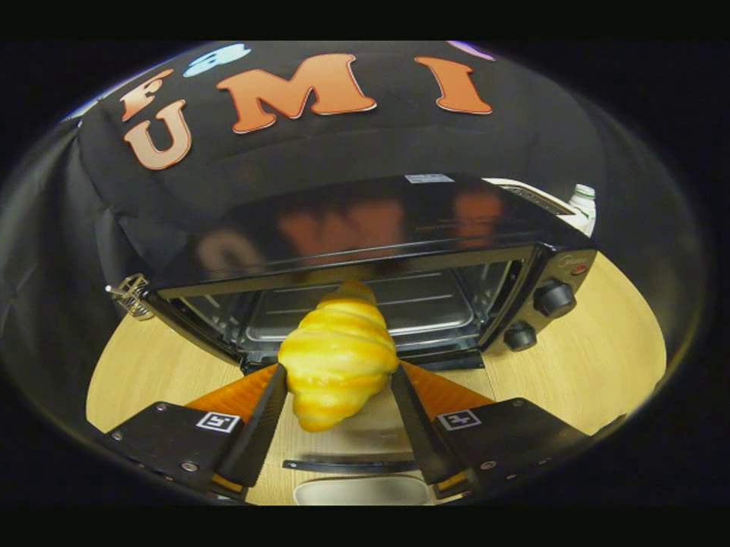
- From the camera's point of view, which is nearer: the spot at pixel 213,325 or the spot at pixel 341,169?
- the spot at pixel 213,325
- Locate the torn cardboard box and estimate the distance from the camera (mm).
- not in view
